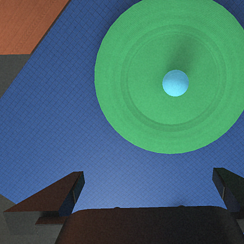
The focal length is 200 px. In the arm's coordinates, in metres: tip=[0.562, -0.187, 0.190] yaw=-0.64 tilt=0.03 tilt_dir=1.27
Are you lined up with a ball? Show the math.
Ball: at (175, 82)
Going straight down, the gripper lands at: (147, 104)
Error right in the picture: about 0.044 m
Error up in the picture: about 0.044 m
Picture right, in the arm's axes = (cos(yaw), sin(yaw)) = (cos(-0.64), sin(-0.64)) = (0.802, -0.597)
Picture up, in the arm's axes = (-sin(yaw), cos(yaw)) = (0.597, 0.802)
Move = error right * picture right + error up * picture up = 0.044 * (0.802, -0.597) + 0.044 * (0.597, 0.802) = (0.062, 0.009) m
Target = tip + move = (0.562, -0.187) + (0.062, 0.009) = (0.624, -0.178) m
Distance to move = sqrt(0.062^2 + 0.009^2) = 0.063 m
Lined up (within 0.02 m)? 0.063 >= 0.02, so no
